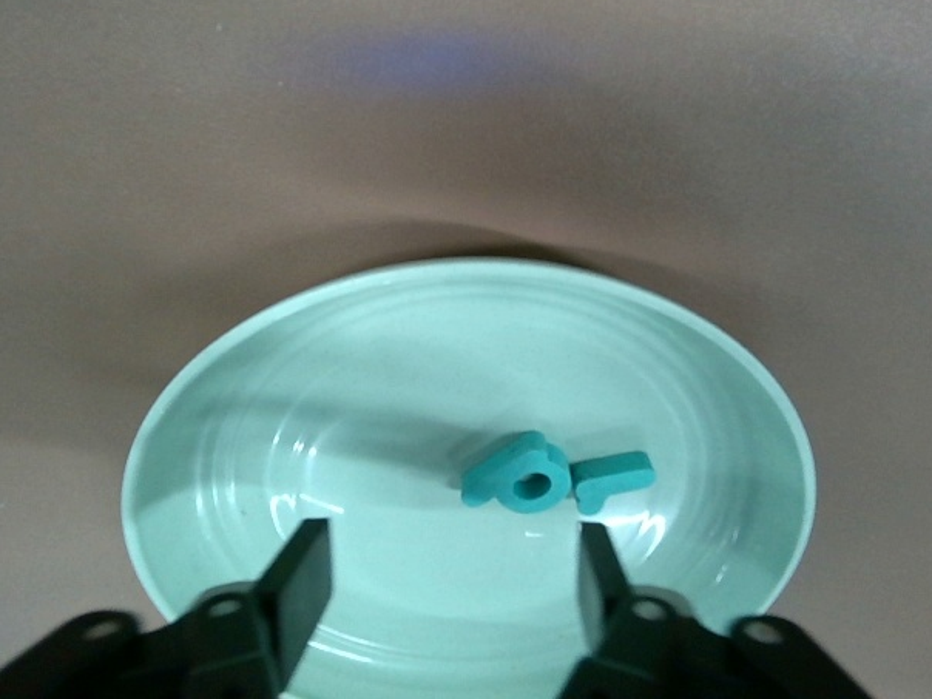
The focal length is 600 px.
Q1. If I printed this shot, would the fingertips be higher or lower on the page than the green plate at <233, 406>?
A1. lower

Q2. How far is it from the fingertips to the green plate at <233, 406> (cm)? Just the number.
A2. 7.3

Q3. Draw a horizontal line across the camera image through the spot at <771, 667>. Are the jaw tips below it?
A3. no

